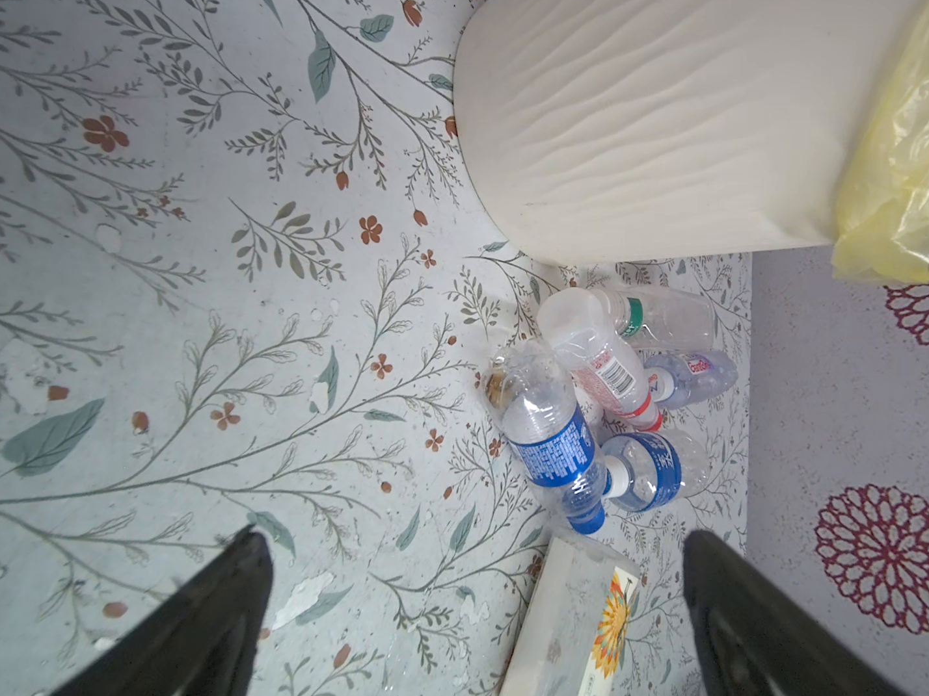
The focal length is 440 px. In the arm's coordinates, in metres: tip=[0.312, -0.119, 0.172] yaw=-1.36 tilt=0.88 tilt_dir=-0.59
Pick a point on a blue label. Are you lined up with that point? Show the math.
Blue label: pixel (553, 454)
Going straight down, the gripper lands at: (252, 443)
Error right in the image ≈ 0.179 m
Error up in the image ≈ -0.024 m
Image right, in the arm's axes = (cos(yaw), sin(yaw)) = (cos(-1.36), sin(-1.36)) = (0.209, -0.978)
Image up, in the arm's axes = (-sin(yaw), cos(yaw)) = (0.978, 0.209)
Move = error right × image right + error up × image up = 0.179 × (0.209, -0.978) + (-0.024) × (0.978, 0.209) = (0.014, -0.180) m
Target = tip + move = (0.312, -0.119) + (0.014, -0.180) = (0.326, -0.299) m
Distance to move = √(0.014² + (-0.180)²) = 0.181 m
Lined up (within 0.02 m)? 0.181 ≥ 0.02, so no
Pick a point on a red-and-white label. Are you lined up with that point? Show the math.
Red-and-white label: pixel (611, 373)
Going straight down, the gripper lands at: (252, 443)
Error right in the image ≈ 0.248 m
Error up in the image ≈ 0.027 m
Image right, in the arm's axes = (cos(yaw), sin(yaw)) = (cos(-1.36), sin(-1.36)) = (0.209, -0.978)
Image up, in the arm's axes = (-sin(yaw), cos(yaw)) = (0.978, 0.209)
Move = error right × image right + error up × image up = 0.248 × (0.209, -0.978) + 0.027 × (0.978, 0.209) = (0.078, -0.237) m
Target = tip + move = (0.312, -0.119) + (0.078, -0.237) = (0.390, -0.356) m
Distance to move = √(0.078² + (-0.237)²) = 0.250 m
Lined up (within 0.02 m)? 0.250 ≥ 0.02, so no
